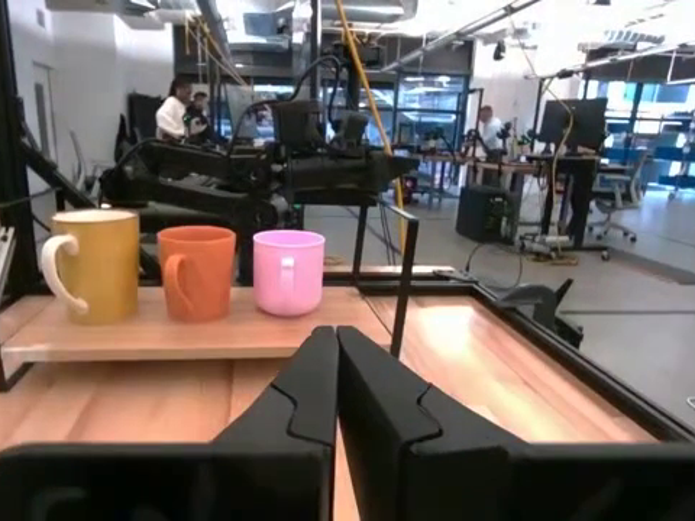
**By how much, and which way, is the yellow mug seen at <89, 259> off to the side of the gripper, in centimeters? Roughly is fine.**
Left by 23 cm

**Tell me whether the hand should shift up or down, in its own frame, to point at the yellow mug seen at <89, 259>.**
Down

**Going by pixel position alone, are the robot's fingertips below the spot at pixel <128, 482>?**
No

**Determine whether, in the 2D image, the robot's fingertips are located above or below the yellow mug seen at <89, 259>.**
Below

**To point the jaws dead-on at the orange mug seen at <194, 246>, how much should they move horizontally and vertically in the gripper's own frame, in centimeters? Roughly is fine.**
Left by 12 cm, down by 10 cm

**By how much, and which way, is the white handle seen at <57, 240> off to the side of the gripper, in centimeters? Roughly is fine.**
Left by 25 cm

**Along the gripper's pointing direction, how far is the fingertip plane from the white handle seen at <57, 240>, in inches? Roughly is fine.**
14 in

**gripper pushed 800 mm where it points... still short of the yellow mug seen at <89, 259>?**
No

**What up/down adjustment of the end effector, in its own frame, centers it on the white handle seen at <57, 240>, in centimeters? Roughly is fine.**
Down by 9 cm

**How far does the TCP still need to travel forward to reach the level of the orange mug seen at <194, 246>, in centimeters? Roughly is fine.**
38 cm

